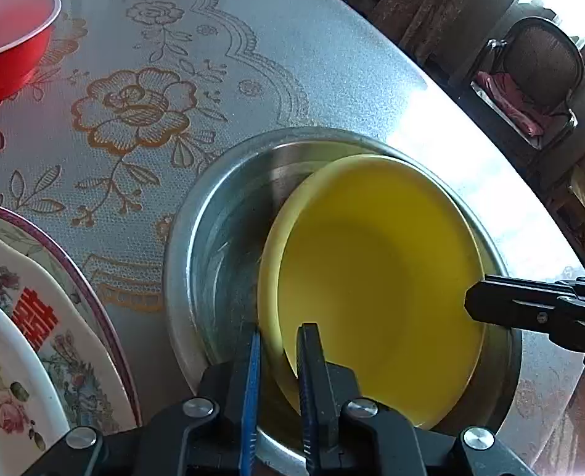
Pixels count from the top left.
(1) How far away does the spot at (499, 66) sit from the point where this was shot in millimeters? Just the number.
Solution: 1591
(2) What is the distance between the camera and the round yellow plastic bowl at (377, 284) in millimeters? Just the number.
Solution: 172
(3) What is the distance between the camera and the spot at (153, 81) in millimeters? Just the number.
Solution: 251
(4) How far is the spot at (540, 131) from me, looking through this camera in millimeters? Just the number.
Solution: 1491
(5) What distance separates the spot at (326, 270) from the round yellow plastic bowl at (377, 284) in millimeters? Just the number.
Solution: 27
(6) the depth at the wide steel basin at (217, 228) in millimeters? Just the number.
Solution: 147
